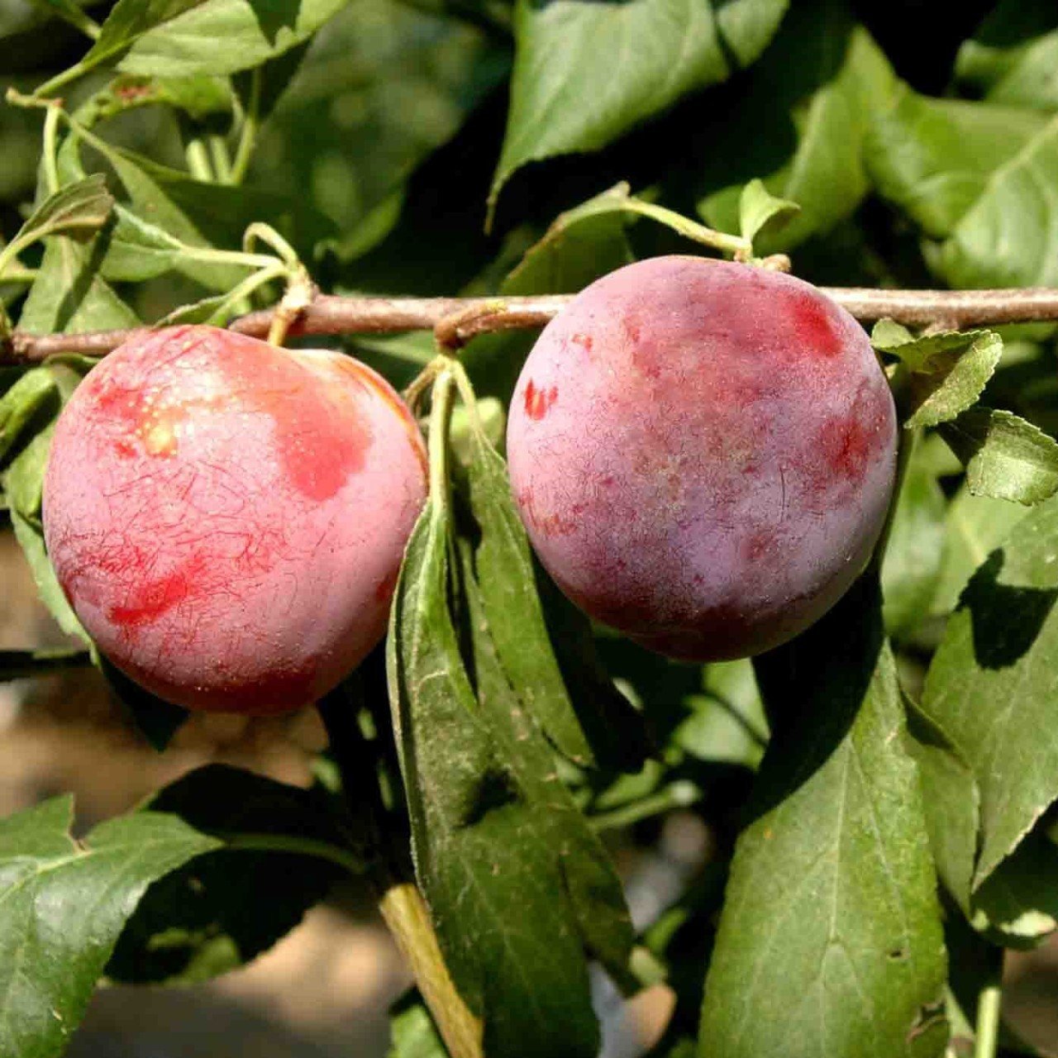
<question>camera to the shaded leaf at (531, 627) distance pls
(Unit: centimeters) Digits only.</question>
<answer>29.7</answer>
<question>Estimate the plum at (703, 453)'s real width, not how big it looks in the image. (Unit: centimeters) Digits only.</question>
<answer>4.9</answer>
<question>Let me check the distance from the shaded leaf at (531, 627) to the plum at (703, 453). (Unit: centimeters) Digits only.</question>
<answer>5.1</answer>
